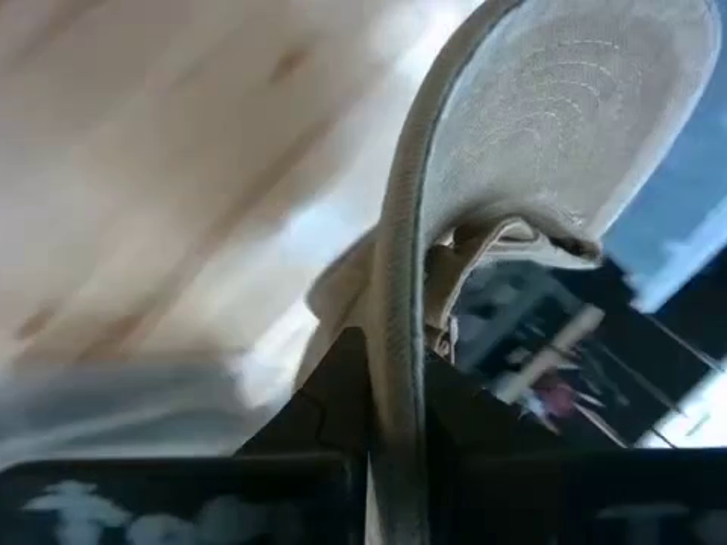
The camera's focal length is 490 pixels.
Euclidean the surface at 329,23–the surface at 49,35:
4 inches
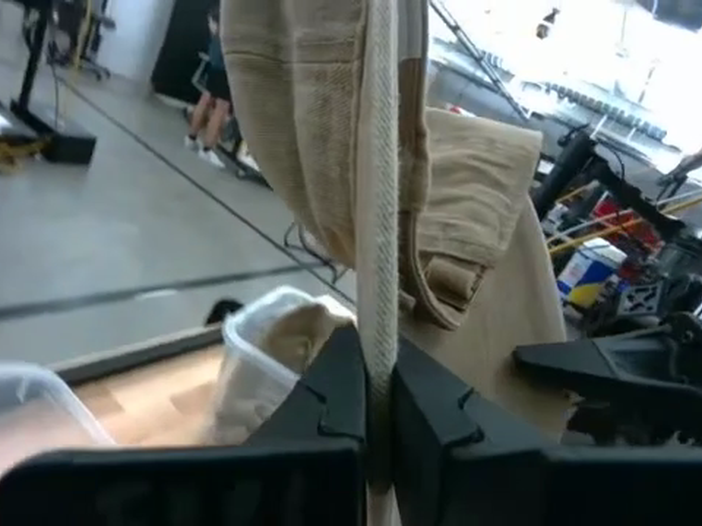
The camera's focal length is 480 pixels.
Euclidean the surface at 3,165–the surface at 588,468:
141 inches
